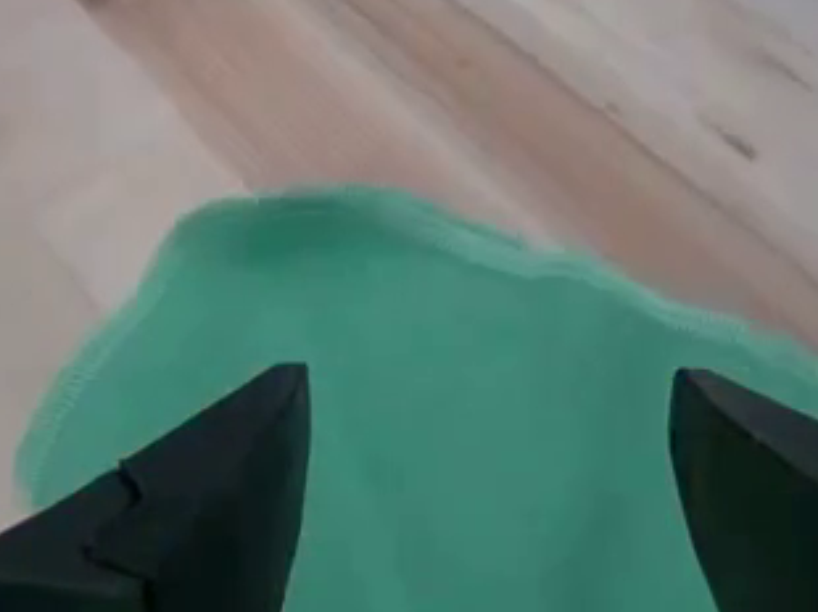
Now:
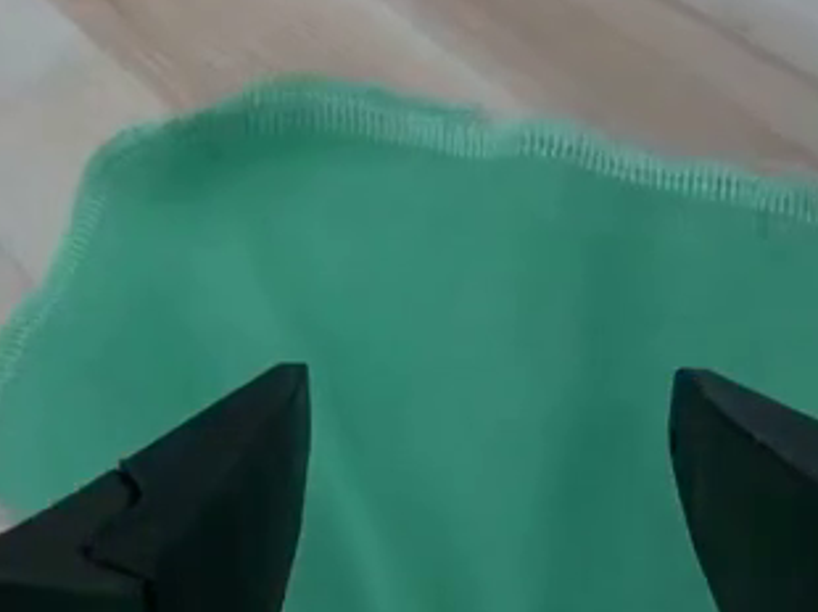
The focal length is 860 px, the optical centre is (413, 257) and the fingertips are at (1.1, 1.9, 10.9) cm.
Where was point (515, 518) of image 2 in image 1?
[516, 573]
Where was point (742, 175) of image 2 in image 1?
[737, 325]
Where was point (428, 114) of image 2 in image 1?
[477, 234]
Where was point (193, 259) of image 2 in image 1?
[254, 314]
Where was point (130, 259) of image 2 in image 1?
[198, 306]
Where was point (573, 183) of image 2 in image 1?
[595, 307]
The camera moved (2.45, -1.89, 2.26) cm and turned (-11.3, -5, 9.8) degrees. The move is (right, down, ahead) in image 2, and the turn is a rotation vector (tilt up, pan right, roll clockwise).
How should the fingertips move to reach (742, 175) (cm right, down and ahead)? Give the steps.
Match in image 1: (737, 325)
Lens distortion: small
Corrected for the turn = (737, 325) rotated by (11.3, 5, -9.8) degrees = (822, 89)
Shift in y = 89 − 175 = -86 px
Pixels from centre = 89 − 257 = -168 px
Depth = (focal length × move down − pixels from centre × move ahead) ÷ shift = (860 × (-1.89) − (-168) × 2.26) ÷ (-86) = (-1625.4 − (-379.68)) ÷ (-86) = -1245.72 ÷ (-86) = 14.5 cm
Right of the camera = (x − centre x) × depth ÷ focal length = (742 − 413) × 14.5 ÷ 860 = 5.5 cm
Down from the camera = (y − centre y) × depth ÷ focal length = (175 − 257) × 14.5 ÷ 860 = -1.4 cm
Offset = (right, down, depth) − fingertips = (5.5, -1.4, 14.5) − (1.1, 1.9, 10.9) = (4.4, -3.3, 3.6) cm
Would closing now pinch that exact spot? no
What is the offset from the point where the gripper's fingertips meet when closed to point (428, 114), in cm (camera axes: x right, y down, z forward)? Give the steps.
Match in image 1: (477, 234)
Lens distortion: small
Corrected for the turn = (477, 234) rotated by (11.3, 5, -9.8) degrees = (536, 43)
Shift in x = 536 − 428 = 108 px
Pixels from centre = 536 − 413 = 123 px
Depth = (focal length × move right − pixels from centre × move ahead) ÷ shift = (860 × 2.45 − 123 × 2.26) ÷ 108 = (2107 − 277.98) ÷ 108 = 1829.02 ÷ 108 = 16.9 cm
Right of the camera = (x − centre x) × depth ÷ focal length = (428 − 413) × 16.9 ÷ 860 = 0.3 cm
Down from the camera = (y − centre y) × depth ÷ focal length = (114 − 257) × 16.9 ÷ 860 = -2.8 cm
Offset = (right, down, depth) − fingertips = (0.3, -2.8, 16.9) − (1.1, 1.9, 10.9) = (-0.8, -4.7, 6.0) cm
Would closing now pinch that exact spot? no
